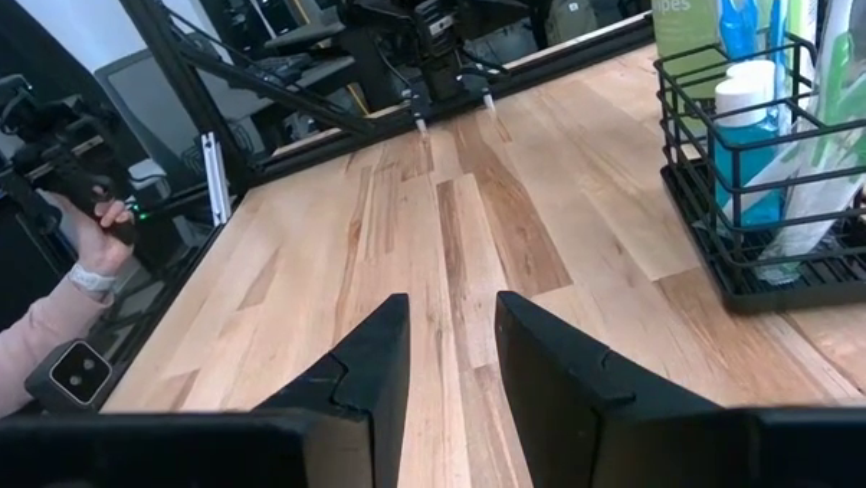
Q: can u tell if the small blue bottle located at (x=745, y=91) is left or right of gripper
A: Looks like right.
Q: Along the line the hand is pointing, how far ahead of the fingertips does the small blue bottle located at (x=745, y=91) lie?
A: I'd say 16.2 centimeters.
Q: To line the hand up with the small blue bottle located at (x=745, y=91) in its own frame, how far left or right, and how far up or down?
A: It's 16.6 centimeters to the right and 3.8 centimeters up in the gripper's frame.
